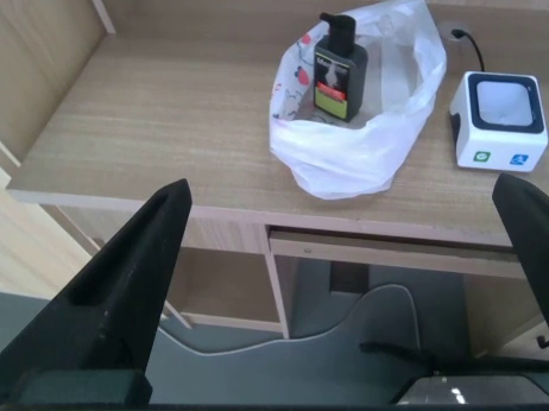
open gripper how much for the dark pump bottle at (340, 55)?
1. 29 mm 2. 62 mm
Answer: 2. 62 mm
